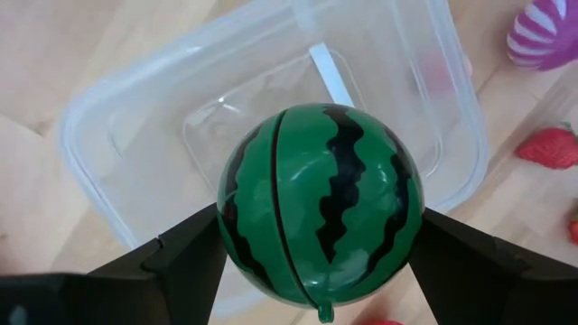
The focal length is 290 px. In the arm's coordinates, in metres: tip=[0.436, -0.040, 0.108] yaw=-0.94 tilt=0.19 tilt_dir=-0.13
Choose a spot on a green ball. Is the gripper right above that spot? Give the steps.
Green ball: at (320, 201)
Going straight down, the gripper lands at: (318, 216)
Error right in the picture ≈ -0.007 m
Error up in the picture ≈ 0.018 m
Picture right, in the arm's axes = (cos(yaw), sin(yaw)) = (cos(-0.94), sin(-0.94)) = (0.590, -0.808)
Picture up, in the arm's axes = (-sin(yaw), cos(yaw)) = (0.808, 0.590)
Move = error right × picture right + error up × picture up = -0.007 × (0.590, -0.808) + 0.018 × (0.808, 0.590) = (0.010, 0.016) m
Goal = tip + move = (0.436, -0.040) + (0.010, 0.016) = (0.446, -0.024) m
Length of the move = √(0.010² + 0.016²) = 0.019 m
Lined up (within 0.02 m)? 0.019 < 0.02, so yes
